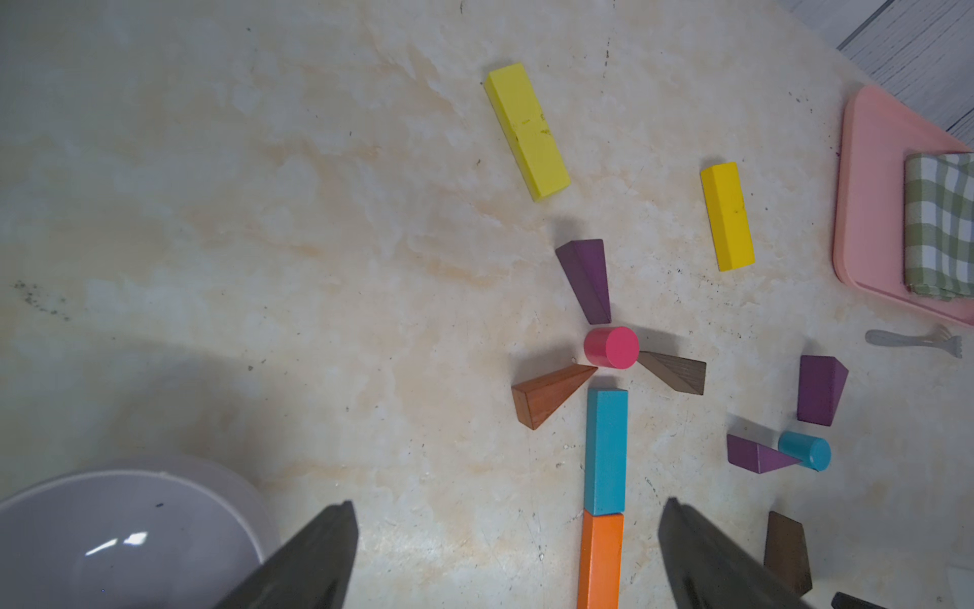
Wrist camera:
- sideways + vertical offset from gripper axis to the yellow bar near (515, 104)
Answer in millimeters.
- The in-plane displacement from the gripper axis to the yellow bar near (515, 104) amounts to 12 millimeters to the right and 109 millimeters up.
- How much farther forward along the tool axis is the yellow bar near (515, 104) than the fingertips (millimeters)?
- Roughly 226 millimeters.
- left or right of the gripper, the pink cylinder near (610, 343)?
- Right!
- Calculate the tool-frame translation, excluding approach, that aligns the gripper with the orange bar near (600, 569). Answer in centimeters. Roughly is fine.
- The in-plane displacement from the gripper axis to the orange bar near (600, 569) amounts to 8 centimeters to the right and 19 centimeters down.
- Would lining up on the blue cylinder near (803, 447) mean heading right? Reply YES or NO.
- YES
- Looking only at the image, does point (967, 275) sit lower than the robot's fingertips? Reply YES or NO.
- NO.
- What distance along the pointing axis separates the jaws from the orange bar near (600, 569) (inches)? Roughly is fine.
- About 4 inches, forward only.
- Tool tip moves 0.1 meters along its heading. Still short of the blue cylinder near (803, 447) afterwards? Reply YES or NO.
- YES
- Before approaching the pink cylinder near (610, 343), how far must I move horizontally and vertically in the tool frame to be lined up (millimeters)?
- Move the gripper 81 millimeters to the right and 37 millimeters down.
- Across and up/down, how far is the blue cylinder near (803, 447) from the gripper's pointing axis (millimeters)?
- The sideways and vertical offset from the gripper's axis to the blue cylinder near (803, 447) is 287 millimeters to the right and 155 millimeters down.
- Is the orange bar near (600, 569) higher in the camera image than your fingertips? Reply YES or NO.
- NO.
